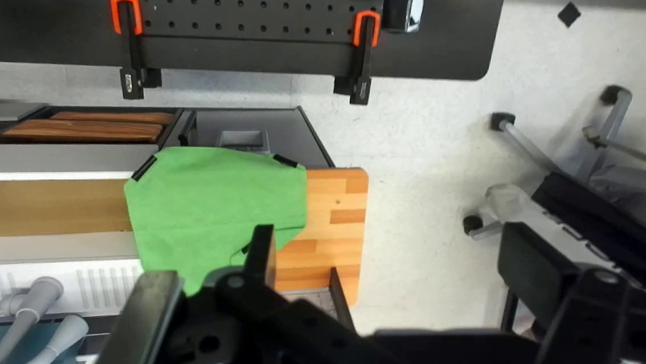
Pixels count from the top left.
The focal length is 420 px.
Question: What's the range from the camera to the spot at pixel column 457, row 166? [cm]
Answer: 135.3 cm

Question: What's the extra depth of the spot at pixel column 596, row 132 beyond the spot at pixel column 233, row 38? [cm]
Answer: 84.1 cm

Question: Guess how far the spot at pixel column 531, row 306 is from the lens. [cm]
Answer: 14.1 cm

